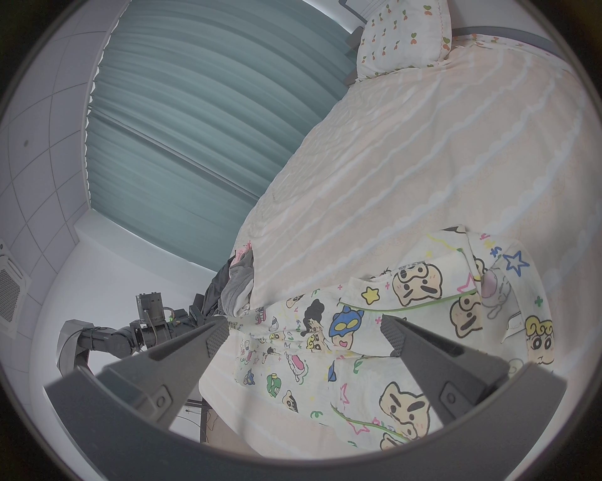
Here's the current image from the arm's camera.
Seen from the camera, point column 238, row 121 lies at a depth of 113 centimeters.
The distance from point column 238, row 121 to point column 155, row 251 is 226 centimeters.
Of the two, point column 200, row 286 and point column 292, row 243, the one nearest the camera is point column 292, row 243.
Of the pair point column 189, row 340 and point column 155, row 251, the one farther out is point column 155, row 251.
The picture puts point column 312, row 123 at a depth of 118 centimeters.
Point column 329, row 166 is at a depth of 48 centimeters.
